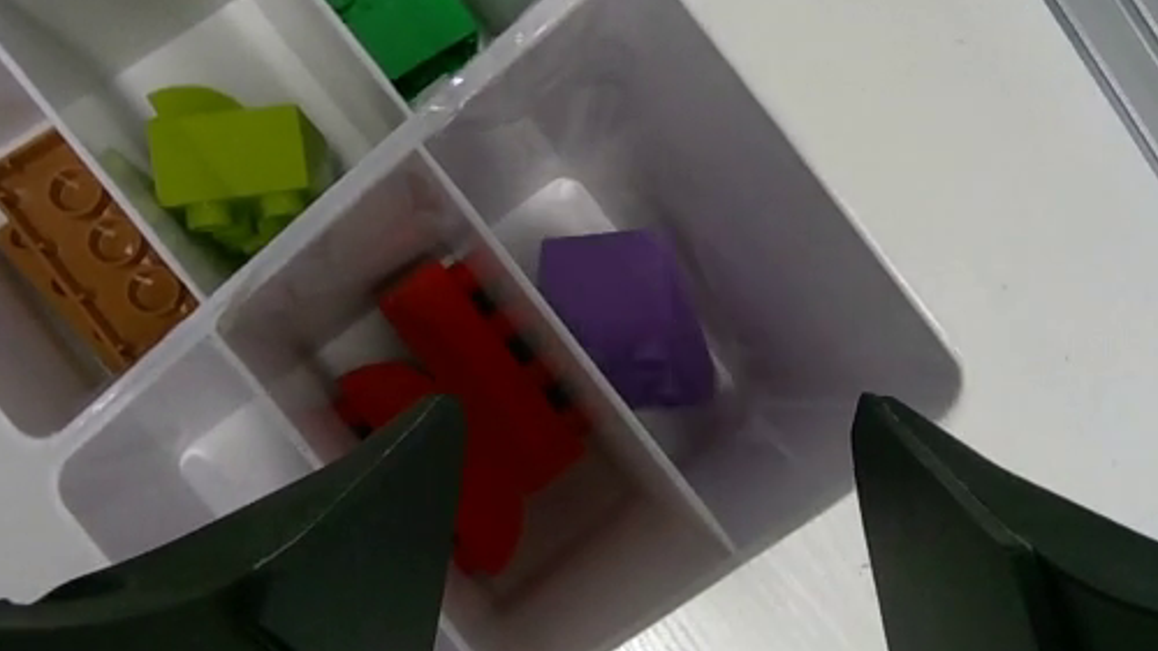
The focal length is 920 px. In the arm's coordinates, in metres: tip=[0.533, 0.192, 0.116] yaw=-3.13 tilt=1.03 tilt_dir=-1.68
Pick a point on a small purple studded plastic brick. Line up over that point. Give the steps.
Small purple studded plastic brick: pixel (614, 283)
Going straight down, the gripper lands at: (639, 428)
Gap right in the picture ≈ 0.004 m
Gap up in the picture ≈ 0.039 m
Picture right, in the arm's axes = (cos(yaw), sin(yaw)) = (cos(-3.13), sin(-3.13)) = (-1.000, -0.012)
Picture up, in the arm's axes = (-sin(yaw), cos(yaw)) = (0.012, -1.000)
Move = gap right * picture right + gap up * picture up = 0.004 * (-1.000, -0.012) + 0.039 * (0.012, -1.000) = (-0.004, -0.039) m
New position = tip + move = (0.533, 0.192) + (-0.004, -0.039) = (0.529, 0.153) m
Length of the move = sqrt((-0.004)^2 + (-0.039)^2) = 0.039 m
Lined up before moving (within 0.02 m)? 0.039 >= 0.02, so no
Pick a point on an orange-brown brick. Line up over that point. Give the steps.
Orange-brown brick: pixel (68, 237)
Going straight down, the gripper lands at: (639, 428)
Gap right in the picture ≈ -0.133 m
Gap up in the picture ≈ 0.051 m
Picture right, in the arm's axes = (cos(yaw), sin(yaw)) = (cos(-3.13), sin(-3.13)) = (-1.000, -0.012)
Picture up, in the arm's axes = (-sin(yaw), cos(yaw)) = (0.012, -1.000)
Move = gap right * picture right + gap up * picture up = -0.133 * (-1.000, -0.012) + 0.051 * (0.012, -1.000) = (0.134, -0.049) m
New position = tip + move = (0.533, 0.192) + (0.134, -0.049) = (0.667, 0.143) m
Length of the move = sqrt(0.134^2 + (-0.049)^2) = 0.143 m
Lined up before moving (within 0.02 m)? 0.143 >= 0.02, so no
